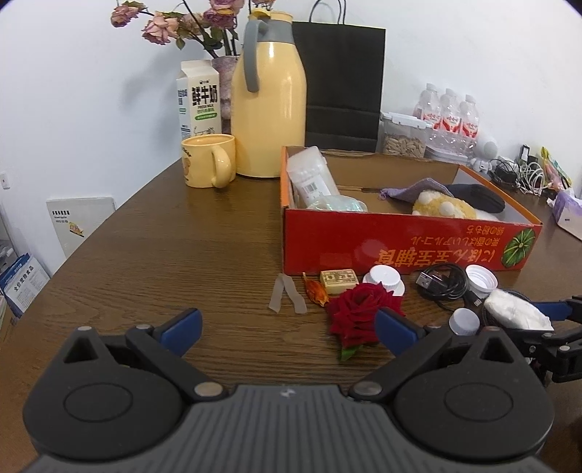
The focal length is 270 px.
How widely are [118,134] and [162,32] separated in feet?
1.474

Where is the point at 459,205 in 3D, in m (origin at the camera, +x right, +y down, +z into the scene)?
(0.202, -0.045, 0.274)

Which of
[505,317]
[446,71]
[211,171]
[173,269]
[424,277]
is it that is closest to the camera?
[505,317]

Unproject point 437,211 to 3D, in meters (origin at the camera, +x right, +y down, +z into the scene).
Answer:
(0.182, -0.038, 0.297)

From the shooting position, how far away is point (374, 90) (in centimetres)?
50.2

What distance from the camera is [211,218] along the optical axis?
0.358m

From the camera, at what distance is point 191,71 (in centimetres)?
44.6

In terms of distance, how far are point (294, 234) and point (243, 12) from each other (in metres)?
0.642

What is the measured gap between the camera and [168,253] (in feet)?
0.944

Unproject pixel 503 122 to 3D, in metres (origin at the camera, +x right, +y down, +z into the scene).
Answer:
(0.666, -0.374, 0.584)

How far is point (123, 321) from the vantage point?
0.661ft

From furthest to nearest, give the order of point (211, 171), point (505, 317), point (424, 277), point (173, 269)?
point (211, 171)
point (173, 269)
point (424, 277)
point (505, 317)

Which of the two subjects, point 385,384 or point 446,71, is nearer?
point 385,384

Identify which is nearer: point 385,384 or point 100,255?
point 385,384

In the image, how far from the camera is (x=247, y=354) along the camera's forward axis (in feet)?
0.610

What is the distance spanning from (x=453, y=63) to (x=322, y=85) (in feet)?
1.339

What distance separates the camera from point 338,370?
0.176m

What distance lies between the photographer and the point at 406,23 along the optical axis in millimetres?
482

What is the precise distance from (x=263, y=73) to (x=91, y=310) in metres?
0.412

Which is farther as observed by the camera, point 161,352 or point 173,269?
point 173,269

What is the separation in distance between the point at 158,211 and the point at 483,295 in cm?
43.5

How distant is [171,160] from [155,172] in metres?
0.072

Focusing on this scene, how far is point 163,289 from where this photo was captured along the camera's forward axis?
0.786ft
